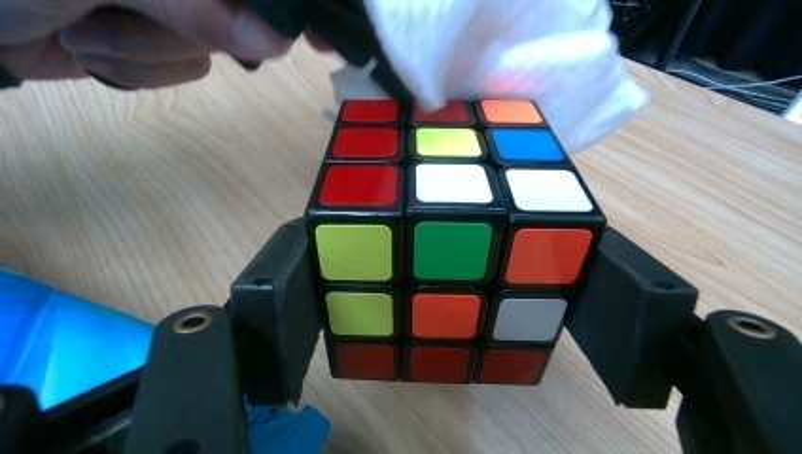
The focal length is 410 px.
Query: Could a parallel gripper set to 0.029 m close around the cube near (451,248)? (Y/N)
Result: N
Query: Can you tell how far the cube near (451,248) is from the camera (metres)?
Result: Close to 0.075 m.
